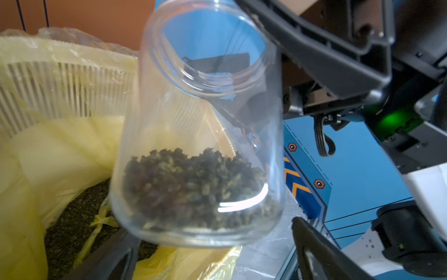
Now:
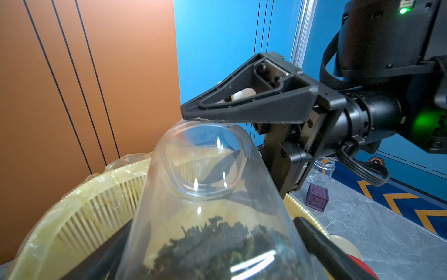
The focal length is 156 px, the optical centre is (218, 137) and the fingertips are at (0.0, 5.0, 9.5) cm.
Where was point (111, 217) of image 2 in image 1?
[39, 97]
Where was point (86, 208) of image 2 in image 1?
[1, 71]
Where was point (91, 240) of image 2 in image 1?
[6, 115]
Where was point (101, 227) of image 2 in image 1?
[23, 104]
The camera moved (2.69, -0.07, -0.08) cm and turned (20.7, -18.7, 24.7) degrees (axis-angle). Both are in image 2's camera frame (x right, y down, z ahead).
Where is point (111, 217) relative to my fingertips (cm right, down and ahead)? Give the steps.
In image 1: (39, 97)
Lens distortion: small
Corrected for the turn = (39, 97) rotated by (-20.7, 18.7, -24.7) degrees = (131, 209)
Parallax in x = 131 - 111 = 20 px
Pixels from centre = 131 - 218 = -87 px
Depth = (focal length * move right - pixels from centre * move ahead) / parallax = (156 * 2.69 - (-87) * (-0.08)) / 20 = (419.64 - 6.96) / 20 = 412.68 / 20 = 20.6 cm
Right of the camera ≈ -14.1 cm
Down from the camera ≈ 9.8 cm
From the fingertips = (right, down, depth) - fingertips = (-14.1, 9.8, 20.6) - (0.0, 5.0, 9.5) = (-14.1, 4.8, 11.1) cm
Between the fingers? no
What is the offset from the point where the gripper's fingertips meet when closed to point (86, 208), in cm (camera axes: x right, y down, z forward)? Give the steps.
In image 1: (1, 71)
Lens distortion: small
Corrected for the turn = (1, 71) rotated by (-20.7, 18.7, -24.7) degrees = (109, 199)
Parallax in x = 109 - 86 = 23 px
Pixels from centre = 109 - 218 = -109 px
Depth = (focal length * move right - pixels from centre * move ahead) / parallax = (156 * 2.69 - (-109) * (-0.08)) / 23 = (419.64 - 8.72) / 23 = 410.92 / 23 = 17.9 cm
Right of the camera ≈ -15.2 cm
Down from the camera ≈ 7.6 cm
From the fingertips = (right, down, depth) - fingertips = (-15.2, 7.6, 17.9) - (0.0, 5.0, 9.5) = (-15.2, 2.6, 8.4) cm
Between the fingers? no
